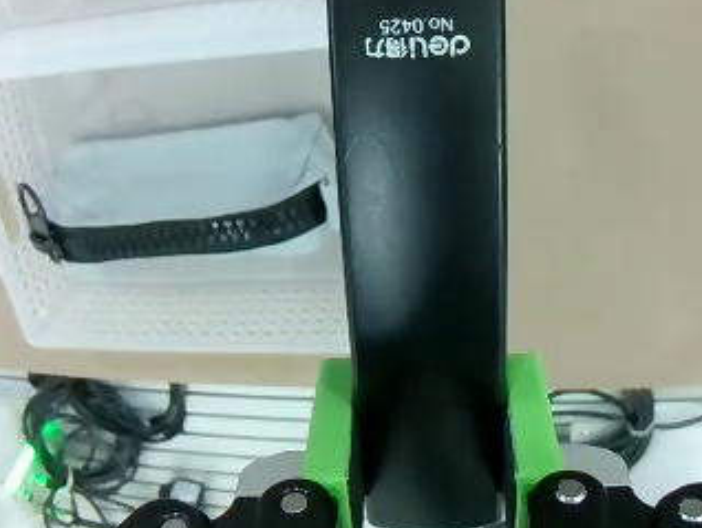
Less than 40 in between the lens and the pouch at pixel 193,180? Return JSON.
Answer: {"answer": true}
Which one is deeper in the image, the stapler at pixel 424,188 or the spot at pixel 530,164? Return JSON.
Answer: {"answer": "spot at pixel 530,164"}
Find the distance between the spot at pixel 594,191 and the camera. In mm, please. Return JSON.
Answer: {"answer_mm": 522}
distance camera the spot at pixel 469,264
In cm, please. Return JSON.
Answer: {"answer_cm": 12.2}
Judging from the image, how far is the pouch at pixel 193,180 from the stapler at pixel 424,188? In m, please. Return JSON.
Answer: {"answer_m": 0.440}
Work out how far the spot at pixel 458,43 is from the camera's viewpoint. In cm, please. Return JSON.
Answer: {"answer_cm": 11.1}
